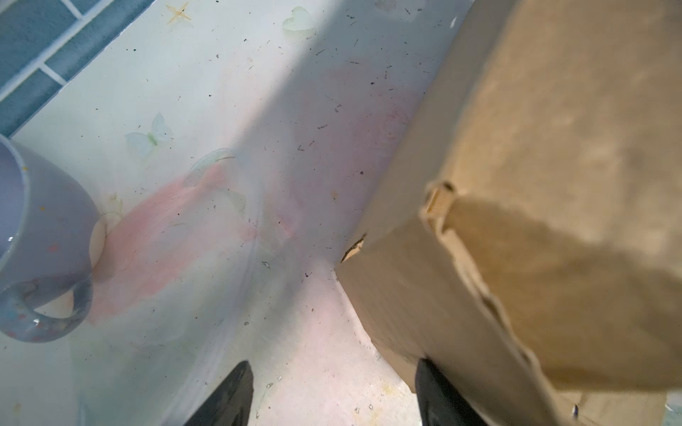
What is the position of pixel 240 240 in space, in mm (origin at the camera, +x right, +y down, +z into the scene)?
(-83, 7, 217)

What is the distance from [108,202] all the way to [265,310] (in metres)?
0.18

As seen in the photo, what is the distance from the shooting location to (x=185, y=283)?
210mm

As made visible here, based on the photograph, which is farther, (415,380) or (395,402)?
(395,402)

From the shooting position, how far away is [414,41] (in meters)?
0.26

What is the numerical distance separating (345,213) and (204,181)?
0.14 m

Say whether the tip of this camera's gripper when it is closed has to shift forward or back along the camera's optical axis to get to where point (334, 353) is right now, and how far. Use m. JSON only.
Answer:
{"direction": "forward", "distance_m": 0.101}

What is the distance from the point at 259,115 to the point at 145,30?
171mm

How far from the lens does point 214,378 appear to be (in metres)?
0.19

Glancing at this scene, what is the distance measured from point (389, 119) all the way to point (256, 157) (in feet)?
0.45

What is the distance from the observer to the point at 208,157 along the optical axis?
9.28 inches

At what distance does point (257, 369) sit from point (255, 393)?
16mm

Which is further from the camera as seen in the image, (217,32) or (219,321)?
(217,32)

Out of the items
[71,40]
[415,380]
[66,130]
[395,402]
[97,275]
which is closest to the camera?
[415,380]

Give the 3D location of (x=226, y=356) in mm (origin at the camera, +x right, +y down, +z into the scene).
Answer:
(-86, 95, 196)

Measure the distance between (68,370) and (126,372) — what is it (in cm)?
4.9

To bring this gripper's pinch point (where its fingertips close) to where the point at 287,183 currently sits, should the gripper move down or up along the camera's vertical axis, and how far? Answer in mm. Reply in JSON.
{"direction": "up", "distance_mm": 95}

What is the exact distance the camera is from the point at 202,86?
25.4 centimetres

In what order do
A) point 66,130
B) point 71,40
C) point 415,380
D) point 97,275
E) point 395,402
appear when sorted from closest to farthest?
point 415,380 → point 395,402 → point 97,275 → point 66,130 → point 71,40

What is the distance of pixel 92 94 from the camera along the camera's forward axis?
0.25m

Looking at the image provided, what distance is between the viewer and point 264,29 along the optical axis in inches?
10.59

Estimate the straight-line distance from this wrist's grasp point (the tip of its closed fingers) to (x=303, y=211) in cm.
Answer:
14.7

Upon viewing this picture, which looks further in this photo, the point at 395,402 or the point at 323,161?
the point at 323,161

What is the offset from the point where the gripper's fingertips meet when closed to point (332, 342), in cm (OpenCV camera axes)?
(0.1, 3.3, 10.3)

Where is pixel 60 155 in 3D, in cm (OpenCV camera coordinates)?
(-26.9, -7.3, 23.8)

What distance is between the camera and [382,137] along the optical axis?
0.24 metres

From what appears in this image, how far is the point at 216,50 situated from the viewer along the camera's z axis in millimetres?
264
